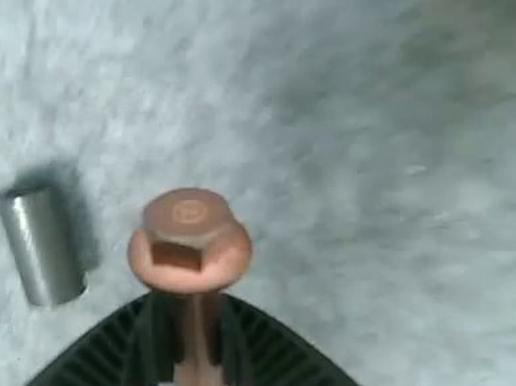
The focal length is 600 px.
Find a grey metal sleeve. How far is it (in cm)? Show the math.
Pixel: (34, 215)
Edges: (24, 185), (61, 304)
Span in the image = sqrt((61 - 24)**2 + (304 - 185)**2) = 125 px
Real span ~ 3.6 cm
Depth = focal length * real span / span in the image = 600 * 3.6 / 125 = 17.3 cm
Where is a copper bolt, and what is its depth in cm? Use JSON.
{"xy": [191, 249], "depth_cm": 10.8}
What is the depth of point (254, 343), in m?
0.114
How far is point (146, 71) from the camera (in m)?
0.166
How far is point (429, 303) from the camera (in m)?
0.201
